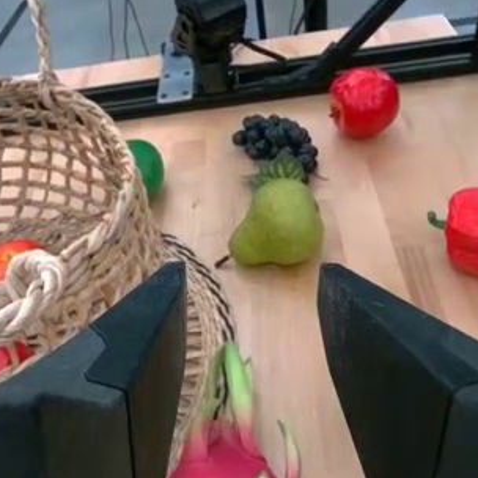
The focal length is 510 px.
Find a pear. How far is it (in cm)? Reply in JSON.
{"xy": [275, 238], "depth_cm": 46.6}
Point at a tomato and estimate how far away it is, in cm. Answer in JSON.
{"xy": [364, 88], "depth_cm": 58.0}
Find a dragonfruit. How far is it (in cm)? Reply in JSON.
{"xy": [224, 458], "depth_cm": 31.1}
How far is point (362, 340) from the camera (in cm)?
8.1
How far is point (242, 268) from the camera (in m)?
0.51
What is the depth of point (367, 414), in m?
0.08
